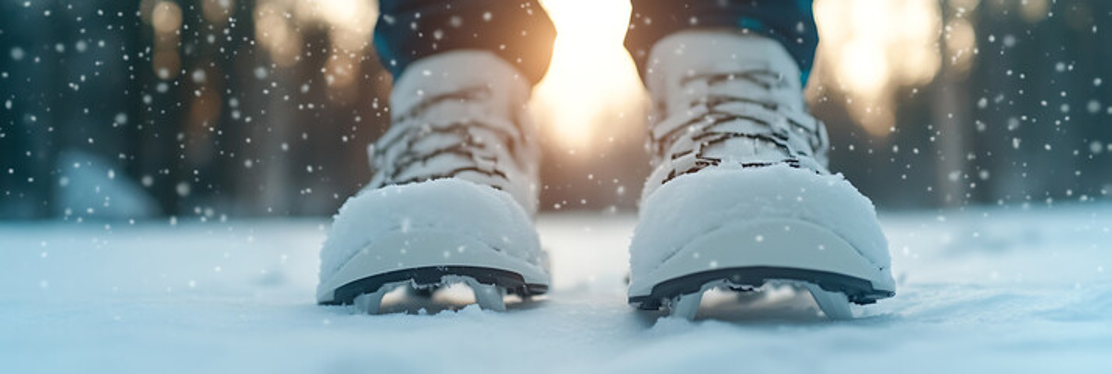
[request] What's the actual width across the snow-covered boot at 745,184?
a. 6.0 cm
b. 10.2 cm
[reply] b
